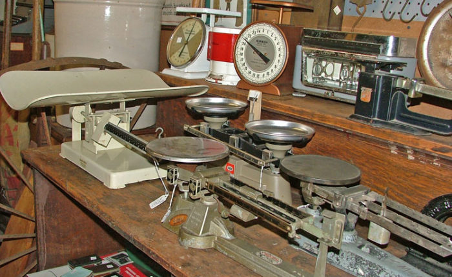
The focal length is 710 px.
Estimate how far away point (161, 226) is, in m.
1.472
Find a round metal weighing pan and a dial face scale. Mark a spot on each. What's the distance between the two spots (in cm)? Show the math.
Round metal weighing pan: at (279, 131), depth ≈ 157.0 cm
Dial face scale: at (260, 53), depth ≈ 174.2 cm
Offset across the image ≈ 19.5 cm
Depth offset = 174.2 - 157.0 = 17.2 cm
Straight-line distance = √(offset across the image² + depth offset²) = √(19.5² + 17.2²) = 26.0 cm
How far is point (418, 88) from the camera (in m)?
1.439
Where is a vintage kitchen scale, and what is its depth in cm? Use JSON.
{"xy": [193, 43], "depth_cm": 200.4}
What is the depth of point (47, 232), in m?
1.903
